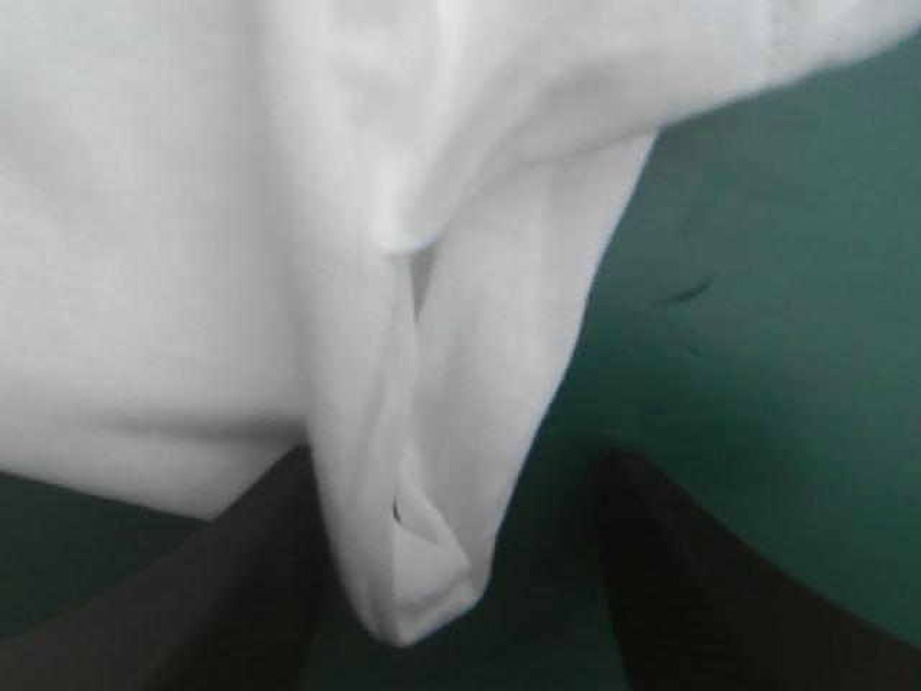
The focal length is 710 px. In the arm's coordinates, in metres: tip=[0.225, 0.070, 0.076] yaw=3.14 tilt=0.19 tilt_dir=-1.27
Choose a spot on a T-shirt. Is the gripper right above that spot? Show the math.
T-shirt: pixel (432, 546)
Spot straight below the gripper: (467, 498)
Offset right in the image ≈ -0.004 m
Offset up in the image ≈ -0.001 m
Image right, in the arm's axes = (cos(yaw), sin(yaw)) = (cos(3.14), sin(3.14)) = (-1.000, 0.002)
Image up, in the arm's axes = (-sin(yaw), cos(yaw)) = (-0.002, -1.000)
Move = offset right × image right + offset up × image up = -0.004 × (-1.000, 0.002) + (-0.001) × (-0.002, -1.000) = (0.004, 0.001) m
New position = tip + move = (0.225, 0.070) + (0.004, 0.001) = (0.229, 0.071) m
Distance to move = √(0.004² + 0.001²) = 0.004 m
Lined up (within 0.02 m)? 0.004 < 0.02, so yes
